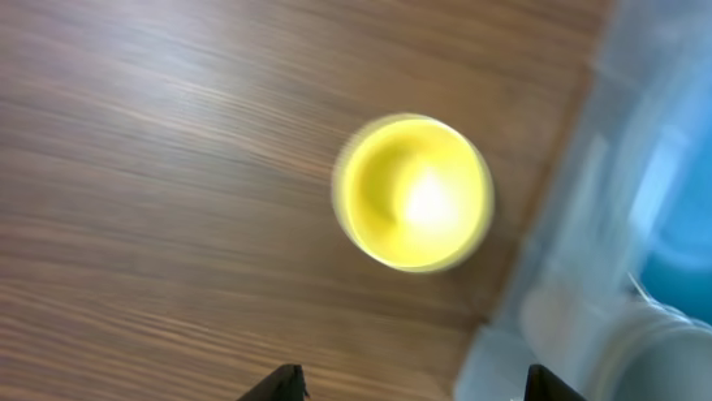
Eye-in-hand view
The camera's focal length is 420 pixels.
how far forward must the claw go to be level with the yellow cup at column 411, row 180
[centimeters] approx. 21.0 cm
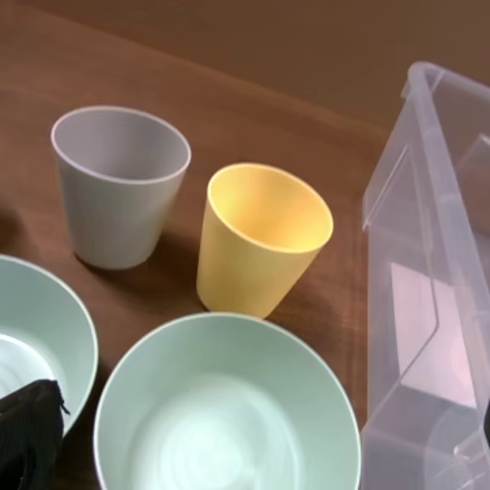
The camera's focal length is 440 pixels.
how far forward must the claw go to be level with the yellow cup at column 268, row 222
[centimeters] approx. 20.6 cm
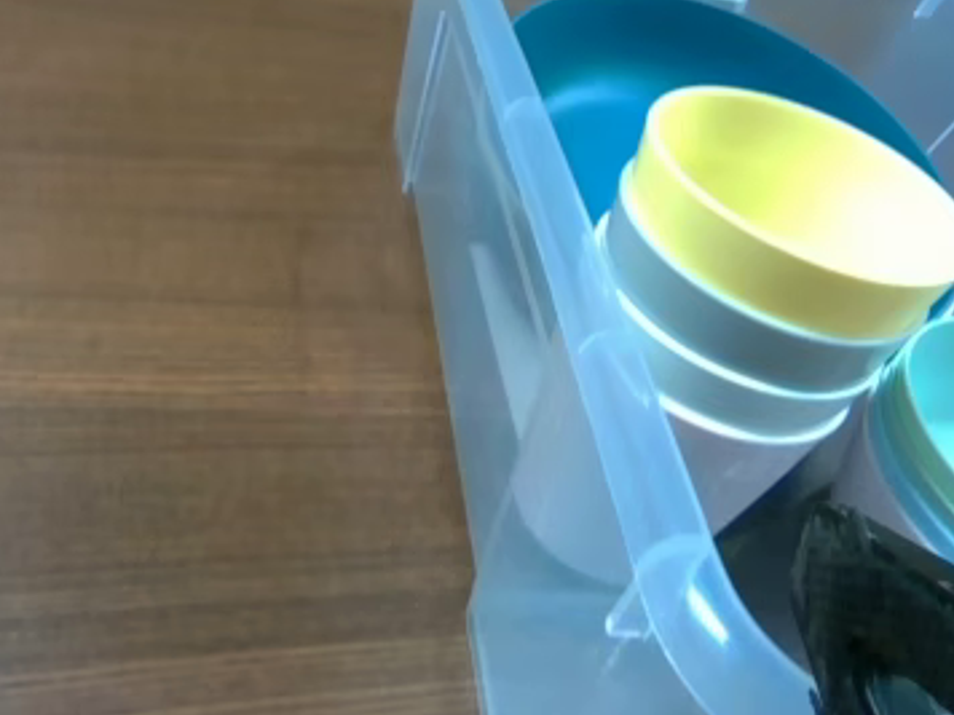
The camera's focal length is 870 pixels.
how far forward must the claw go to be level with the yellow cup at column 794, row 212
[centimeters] approx. 13.5 cm
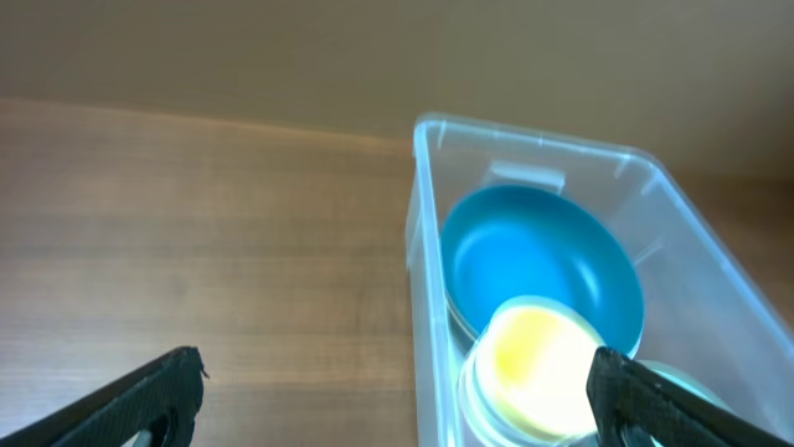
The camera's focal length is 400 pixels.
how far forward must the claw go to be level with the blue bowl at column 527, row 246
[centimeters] approx. 32.4 cm
